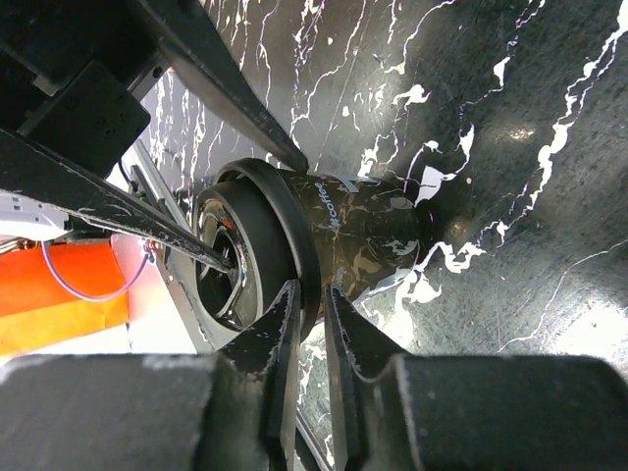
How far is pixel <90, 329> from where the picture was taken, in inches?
Approximately 35.3 inches.
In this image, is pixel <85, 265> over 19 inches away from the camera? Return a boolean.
True
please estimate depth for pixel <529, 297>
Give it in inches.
Approximately 6.9 inches.
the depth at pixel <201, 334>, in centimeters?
Approximately 52.1 centimeters.
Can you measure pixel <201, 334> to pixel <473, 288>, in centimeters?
Approximately 41.5 centimeters.
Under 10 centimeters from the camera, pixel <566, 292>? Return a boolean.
False
